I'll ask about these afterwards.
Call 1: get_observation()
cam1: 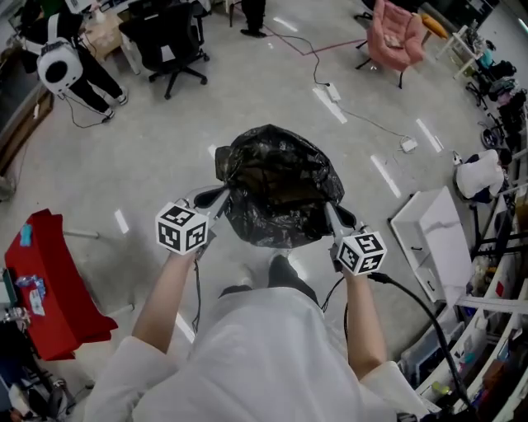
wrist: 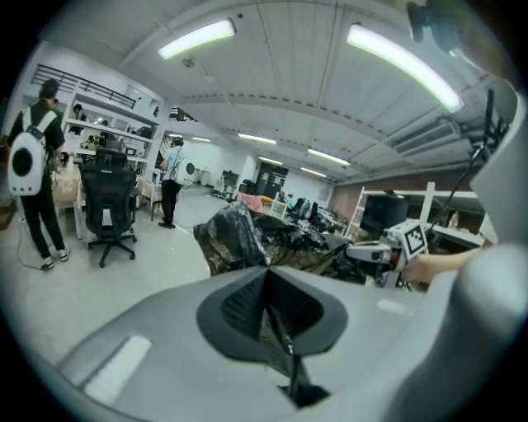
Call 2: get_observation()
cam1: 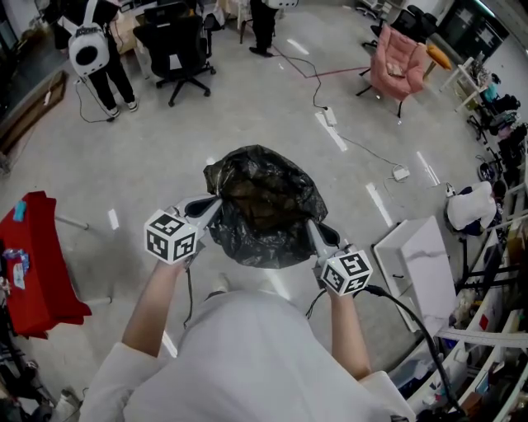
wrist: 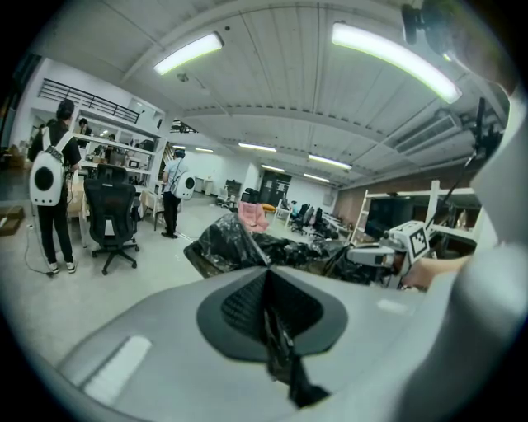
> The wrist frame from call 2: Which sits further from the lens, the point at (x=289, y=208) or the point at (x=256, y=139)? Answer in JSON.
{"value": "point at (x=289, y=208)"}
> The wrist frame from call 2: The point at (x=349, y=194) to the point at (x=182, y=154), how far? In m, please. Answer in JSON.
{"value_m": 5.89}
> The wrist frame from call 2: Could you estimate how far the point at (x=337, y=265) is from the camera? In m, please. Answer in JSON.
{"value_m": 0.22}
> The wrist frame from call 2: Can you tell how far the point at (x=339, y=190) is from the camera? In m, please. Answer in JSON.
{"value_m": 4.83}
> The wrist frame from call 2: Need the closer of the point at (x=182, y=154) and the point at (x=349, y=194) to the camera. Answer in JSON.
{"value": "point at (x=182, y=154)"}
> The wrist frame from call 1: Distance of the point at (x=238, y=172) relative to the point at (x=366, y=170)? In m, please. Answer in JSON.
{"value_m": 4.80}
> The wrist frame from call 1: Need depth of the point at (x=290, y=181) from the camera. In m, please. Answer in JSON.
{"value_m": 5.09}
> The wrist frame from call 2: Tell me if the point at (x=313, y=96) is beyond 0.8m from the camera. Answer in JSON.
{"value": true}
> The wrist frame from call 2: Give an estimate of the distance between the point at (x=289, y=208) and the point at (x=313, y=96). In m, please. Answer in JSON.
{"value_m": 3.64}
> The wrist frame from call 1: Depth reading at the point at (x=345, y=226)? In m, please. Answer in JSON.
{"value_m": 4.14}
